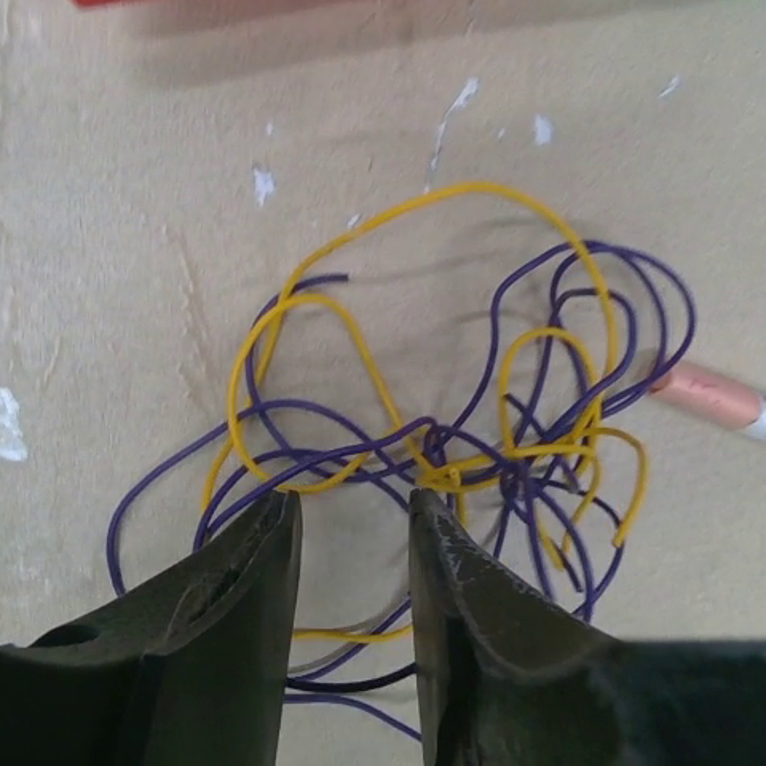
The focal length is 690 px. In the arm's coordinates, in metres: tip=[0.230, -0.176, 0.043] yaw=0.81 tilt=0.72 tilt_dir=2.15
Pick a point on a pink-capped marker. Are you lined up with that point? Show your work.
Pink-capped marker: pixel (694, 390)
Where the gripper would land if lowered straight down: (334, 471)
Offset right in the image: about 0.098 m
Offset up in the image: about 0.020 m
Image right, in the arm's axes = (cos(yaw), sin(yaw)) = (cos(0.81), sin(0.81)) = (0.689, 0.724)
Image up, in the arm's axes = (-sin(yaw), cos(yaw)) = (-0.724, 0.689)
Move = offset right * image right + offset up * image up = 0.098 * (0.689, 0.724) + 0.020 * (-0.724, 0.689) = (0.053, 0.085) m
Target = tip + move = (0.230, -0.176) + (0.053, 0.085) = (0.283, -0.091) m
Distance to move = sqrt(0.053^2 + 0.085^2) = 0.100 m
Lined up (within 0.02 m)? 0.100 >= 0.02, so no
